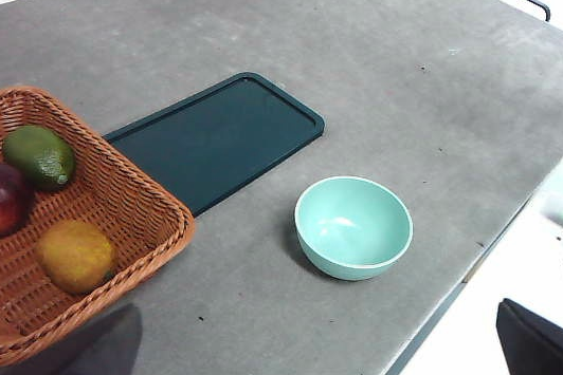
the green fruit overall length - 7.4 cm.
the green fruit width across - 5.0 cm.
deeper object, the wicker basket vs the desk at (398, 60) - The desk.
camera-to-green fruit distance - 47.1 cm.
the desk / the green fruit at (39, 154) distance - 55.1 cm.
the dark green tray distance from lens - 60.7 cm.
